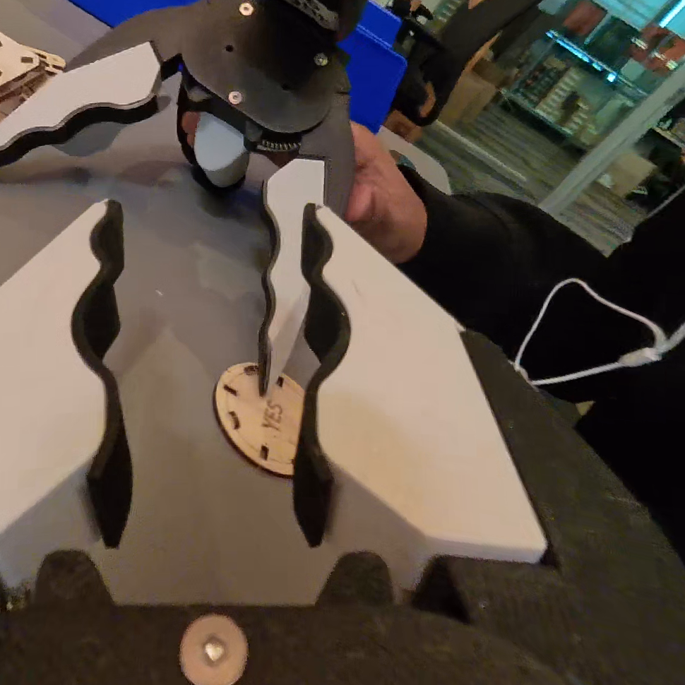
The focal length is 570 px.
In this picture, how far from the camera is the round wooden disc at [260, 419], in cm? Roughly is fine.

24cm

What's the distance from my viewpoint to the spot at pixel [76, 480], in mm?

66mm

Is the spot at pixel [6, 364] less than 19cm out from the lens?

yes

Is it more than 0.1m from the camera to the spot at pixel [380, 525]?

no

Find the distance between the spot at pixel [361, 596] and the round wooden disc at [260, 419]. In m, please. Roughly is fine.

0.18m

